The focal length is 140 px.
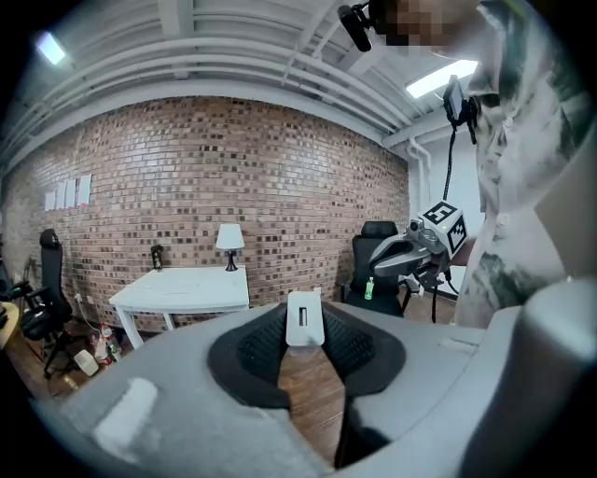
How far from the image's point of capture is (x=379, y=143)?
168.2 centimetres

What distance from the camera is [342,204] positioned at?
150.2 centimetres

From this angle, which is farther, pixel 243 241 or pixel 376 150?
pixel 376 150

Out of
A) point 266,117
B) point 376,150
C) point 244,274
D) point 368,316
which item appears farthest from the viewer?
point 376,150

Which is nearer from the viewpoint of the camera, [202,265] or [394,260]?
[394,260]

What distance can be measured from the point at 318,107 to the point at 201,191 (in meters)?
1.531

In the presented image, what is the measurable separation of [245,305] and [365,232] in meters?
1.178

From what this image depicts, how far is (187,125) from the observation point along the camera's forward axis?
0.839m

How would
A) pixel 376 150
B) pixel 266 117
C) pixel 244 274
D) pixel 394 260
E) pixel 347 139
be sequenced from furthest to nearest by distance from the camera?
pixel 376 150
pixel 347 139
pixel 266 117
pixel 244 274
pixel 394 260

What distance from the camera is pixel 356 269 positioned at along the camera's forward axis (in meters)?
1.278

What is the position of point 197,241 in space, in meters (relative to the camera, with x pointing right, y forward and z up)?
(-0.826, 1.001, -0.044)

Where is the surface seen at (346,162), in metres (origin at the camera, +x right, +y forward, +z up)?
(0.551, 1.478, 0.847)

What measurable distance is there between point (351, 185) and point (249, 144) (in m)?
1.156

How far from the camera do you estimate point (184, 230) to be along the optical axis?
3.121ft

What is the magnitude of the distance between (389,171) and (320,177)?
1284 mm

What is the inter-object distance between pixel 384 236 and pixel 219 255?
1.509 metres

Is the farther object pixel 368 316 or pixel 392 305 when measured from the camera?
pixel 392 305

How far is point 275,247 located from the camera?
1260 millimetres

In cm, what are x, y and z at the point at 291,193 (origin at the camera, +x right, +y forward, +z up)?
(-6.8, 126.9, 39.2)

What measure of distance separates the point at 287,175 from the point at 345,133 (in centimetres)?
98.7

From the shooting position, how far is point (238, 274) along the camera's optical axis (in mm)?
944

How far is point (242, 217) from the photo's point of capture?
1.125m

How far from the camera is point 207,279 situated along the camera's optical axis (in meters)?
0.809
